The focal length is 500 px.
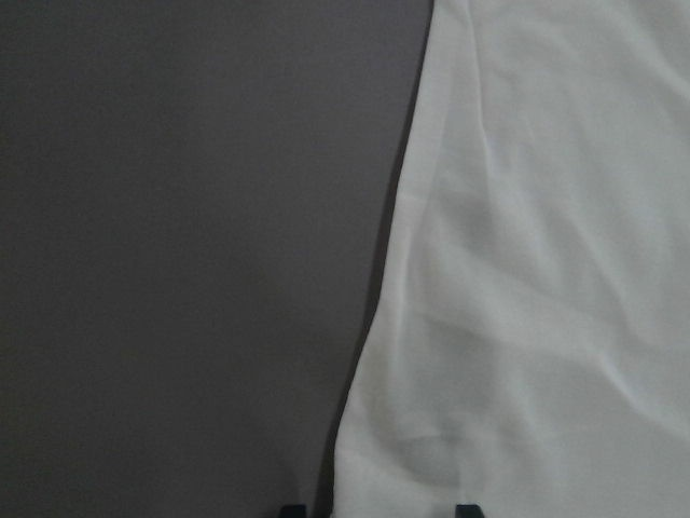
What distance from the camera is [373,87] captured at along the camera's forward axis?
0.150m

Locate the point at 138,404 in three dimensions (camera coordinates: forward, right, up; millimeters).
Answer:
(147, -61, -42)

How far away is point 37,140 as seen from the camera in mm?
142

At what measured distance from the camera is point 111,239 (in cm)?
14.5

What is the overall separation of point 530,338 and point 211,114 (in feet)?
0.388

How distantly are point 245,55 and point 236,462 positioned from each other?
0.121 m

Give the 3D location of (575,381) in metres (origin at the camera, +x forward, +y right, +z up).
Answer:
(0.159, 0.073, -0.038)

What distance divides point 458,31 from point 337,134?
48 mm

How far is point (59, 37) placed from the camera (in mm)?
142

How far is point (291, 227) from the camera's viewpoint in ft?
0.490

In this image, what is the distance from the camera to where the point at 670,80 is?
158 mm

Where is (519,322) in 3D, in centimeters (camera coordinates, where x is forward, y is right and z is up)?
(15.6, 5.4, -1.9)

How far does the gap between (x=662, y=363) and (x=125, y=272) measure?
169 millimetres

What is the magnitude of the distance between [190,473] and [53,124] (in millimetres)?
109

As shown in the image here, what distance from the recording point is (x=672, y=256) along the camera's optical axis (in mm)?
160

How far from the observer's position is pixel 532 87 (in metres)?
0.154

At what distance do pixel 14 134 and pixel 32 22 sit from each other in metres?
0.032

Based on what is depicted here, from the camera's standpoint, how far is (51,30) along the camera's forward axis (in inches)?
5.57
